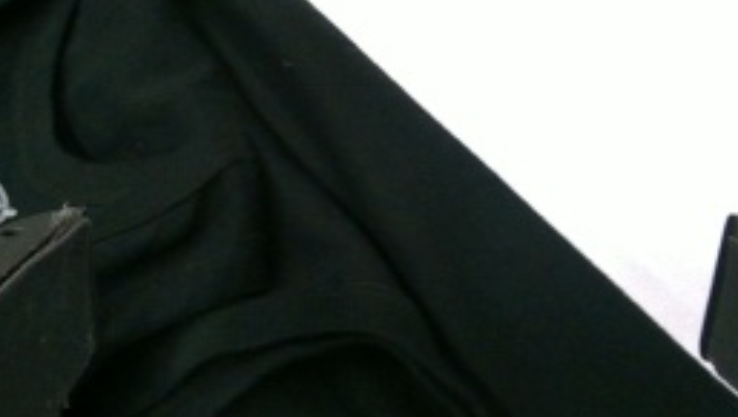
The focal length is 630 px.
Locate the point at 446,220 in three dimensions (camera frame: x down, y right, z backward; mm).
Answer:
(3, 23, -188)

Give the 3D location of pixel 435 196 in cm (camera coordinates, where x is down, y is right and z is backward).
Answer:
(-0.4, 2.0, -19.2)

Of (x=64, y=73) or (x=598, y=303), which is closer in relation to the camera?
(x=598, y=303)

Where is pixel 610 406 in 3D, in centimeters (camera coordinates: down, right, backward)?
(4.9, 6.0, -16.1)

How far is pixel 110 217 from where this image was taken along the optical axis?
167 millimetres

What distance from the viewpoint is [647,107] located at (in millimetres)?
204

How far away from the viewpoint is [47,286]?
73 millimetres

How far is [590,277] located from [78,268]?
137mm

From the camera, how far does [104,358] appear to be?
0.166 meters

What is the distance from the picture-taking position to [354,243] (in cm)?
16.7

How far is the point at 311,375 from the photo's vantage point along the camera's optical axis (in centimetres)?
16.8

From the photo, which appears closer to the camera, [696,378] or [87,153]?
[696,378]

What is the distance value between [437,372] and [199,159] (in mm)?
85

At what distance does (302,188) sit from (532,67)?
0.309 feet

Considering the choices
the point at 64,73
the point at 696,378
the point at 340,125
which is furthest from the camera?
the point at 64,73

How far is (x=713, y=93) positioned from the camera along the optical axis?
0.670ft

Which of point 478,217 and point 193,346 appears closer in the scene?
point 193,346

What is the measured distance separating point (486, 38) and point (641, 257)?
93 millimetres

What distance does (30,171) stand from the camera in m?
0.206

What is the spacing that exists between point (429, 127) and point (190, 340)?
9.9cm

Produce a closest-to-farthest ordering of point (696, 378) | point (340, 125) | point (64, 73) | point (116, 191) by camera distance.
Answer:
point (696, 378)
point (116, 191)
point (340, 125)
point (64, 73)

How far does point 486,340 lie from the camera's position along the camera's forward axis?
17.0 centimetres

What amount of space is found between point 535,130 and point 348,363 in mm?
96
